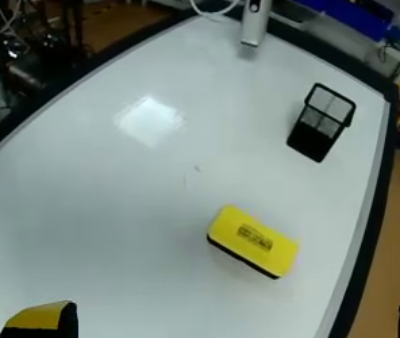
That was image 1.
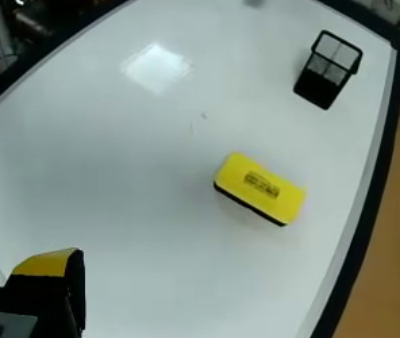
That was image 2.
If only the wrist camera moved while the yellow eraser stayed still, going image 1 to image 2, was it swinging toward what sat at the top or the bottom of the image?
the bottom

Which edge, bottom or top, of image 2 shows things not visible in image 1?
bottom

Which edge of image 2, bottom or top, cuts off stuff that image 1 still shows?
top

